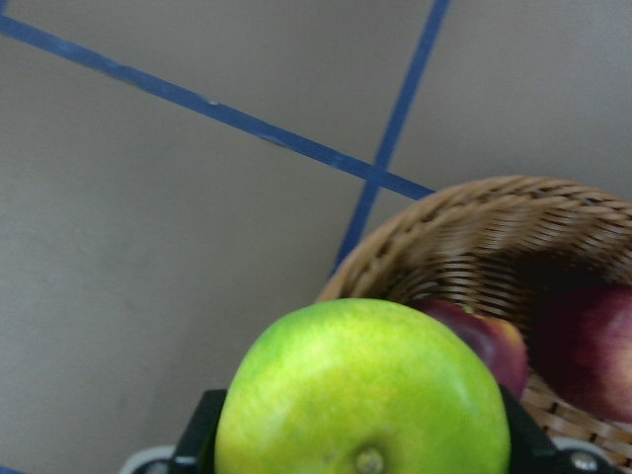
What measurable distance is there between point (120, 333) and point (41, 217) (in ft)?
0.261

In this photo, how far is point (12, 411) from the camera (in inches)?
10.29

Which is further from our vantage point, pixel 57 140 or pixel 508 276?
pixel 508 276

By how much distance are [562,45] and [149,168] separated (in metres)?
0.273

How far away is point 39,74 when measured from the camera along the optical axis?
25.7 cm

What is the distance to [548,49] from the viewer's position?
0.297m

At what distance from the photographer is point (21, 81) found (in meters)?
0.256

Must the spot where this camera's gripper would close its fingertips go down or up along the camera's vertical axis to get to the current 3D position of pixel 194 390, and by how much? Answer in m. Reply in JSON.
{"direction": "down", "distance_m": 0.034}

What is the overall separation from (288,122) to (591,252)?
19.3cm

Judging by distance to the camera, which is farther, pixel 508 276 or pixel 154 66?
pixel 508 276

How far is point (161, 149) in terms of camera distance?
0.267 metres

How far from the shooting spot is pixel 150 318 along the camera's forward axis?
27.0cm

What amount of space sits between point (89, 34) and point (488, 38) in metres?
0.241

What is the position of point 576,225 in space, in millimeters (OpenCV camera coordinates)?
(140, -6, 249)

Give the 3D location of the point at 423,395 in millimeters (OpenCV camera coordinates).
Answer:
(28, 42, 120)

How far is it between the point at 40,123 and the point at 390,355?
241 millimetres

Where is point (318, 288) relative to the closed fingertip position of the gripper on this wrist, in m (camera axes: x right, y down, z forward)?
(-0.012, -0.026, 0.122)

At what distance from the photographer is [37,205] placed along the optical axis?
0.852 ft

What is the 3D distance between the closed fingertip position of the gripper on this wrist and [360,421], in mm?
43

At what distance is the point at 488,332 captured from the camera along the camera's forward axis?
21.3 cm

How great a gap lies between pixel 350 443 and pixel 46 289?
0.219m

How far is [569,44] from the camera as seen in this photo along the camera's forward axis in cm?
29.9

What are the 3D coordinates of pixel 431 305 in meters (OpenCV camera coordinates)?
(0.055, 0.034, 0.224)

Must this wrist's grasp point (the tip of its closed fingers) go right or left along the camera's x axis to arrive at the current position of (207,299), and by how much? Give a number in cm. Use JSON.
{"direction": "left", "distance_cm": 7.7}
